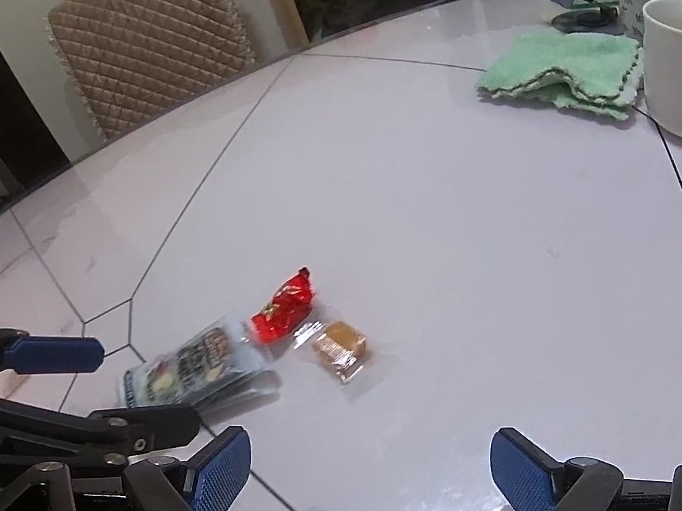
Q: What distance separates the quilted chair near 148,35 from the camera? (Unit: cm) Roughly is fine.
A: Approximately 95 cm
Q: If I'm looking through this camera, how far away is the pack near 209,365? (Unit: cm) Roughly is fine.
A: Approximately 24 cm
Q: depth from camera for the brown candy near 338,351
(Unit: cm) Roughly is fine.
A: Approximately 24 cm
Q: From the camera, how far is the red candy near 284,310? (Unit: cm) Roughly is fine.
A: Approximately 26 cm
